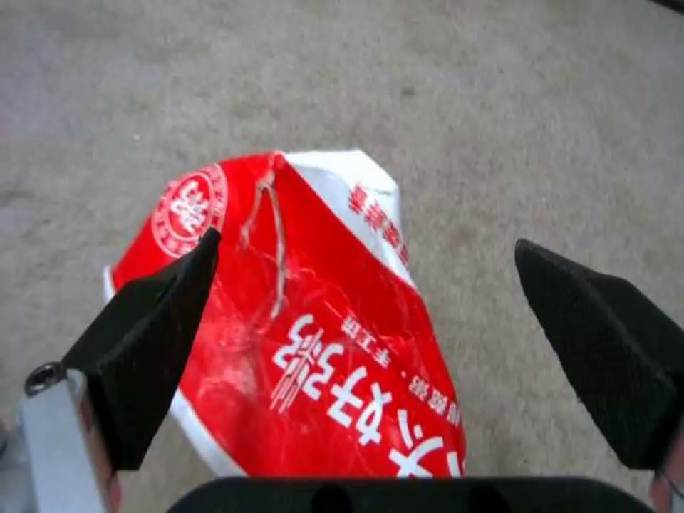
What's the distance from my viewpoint to the spot at pixel x=228, y=369? Reply in plain English. Answer: The camera is separated from the spot at pixel x=228, y=369 by 0.148 metres.
Tell me how far into the scene the spot at pixel x=134, y=372 sits, measured from the camera. Reply in plain English. Answer: The camera is separated from the spot at pixel x=134, y=372 by 0.077 metres.
Out of the spot at pixel x=100, y=137 and the packet @ x=306, y=321, which one is the farther away? Reply in plain English. Answer: Of the spot at pixel x=100, y=137 and the packet @ x=306, y=321, the one sitting further away is the spot at pixel x=100, y=137.
